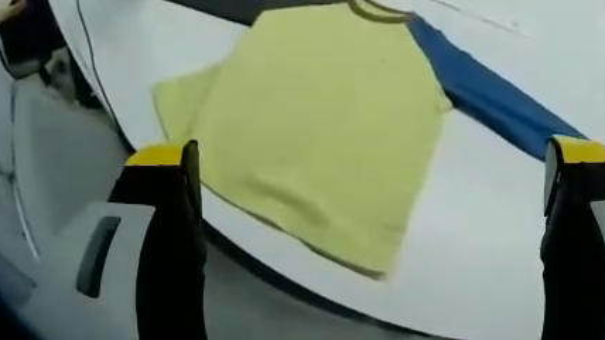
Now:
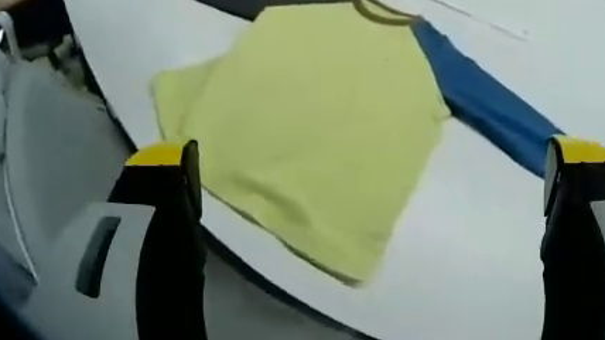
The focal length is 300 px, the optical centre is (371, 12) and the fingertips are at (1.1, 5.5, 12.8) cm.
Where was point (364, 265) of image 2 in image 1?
[384, 258]
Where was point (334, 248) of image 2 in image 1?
[354, 245]
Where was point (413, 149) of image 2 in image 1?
[419, 142]
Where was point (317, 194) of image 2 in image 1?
[329, 194]
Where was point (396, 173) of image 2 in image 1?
[405, 166]
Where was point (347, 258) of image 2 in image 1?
[367, 253]
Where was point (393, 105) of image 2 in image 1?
[396, 100]
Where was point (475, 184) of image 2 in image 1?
[480, 172]
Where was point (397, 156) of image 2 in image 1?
[405, 149]
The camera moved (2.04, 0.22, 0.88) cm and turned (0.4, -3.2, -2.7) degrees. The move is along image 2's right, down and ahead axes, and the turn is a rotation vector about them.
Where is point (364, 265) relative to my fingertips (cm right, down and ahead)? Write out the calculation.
Same point in image 1: (384, 258)
Lens distortion: too large to triangulate
Depth ~ 20.5 cm
Right of the camera ~ -0.7 cm
Down from the camera ~ 23.5 cm
From the fingertips = (right, down, depth) - fingertips = (-0.7, 23.5, 20.5) - (1.1, 5.5, 12.8) = (-1.8, 18.0, 7.7) cm
Is that point where the fingertips would close? no
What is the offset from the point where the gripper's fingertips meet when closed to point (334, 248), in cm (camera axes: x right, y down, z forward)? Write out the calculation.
Same point in image 1: (354, 245)
Lens distortion: too large to triangulate
Depth ~ 21.6 cm
Right of the camera ~ -3.5 cm
Down from the camera ~ 22.2 cm
From the fingertips = (right, down, depth) - fingertips = (-3.5, 22.2, 21.6) - (1.1, 5.5, 12.8) = (-4.6, 16.7, 8.8) cm
Is that point where the fingertips would close? no
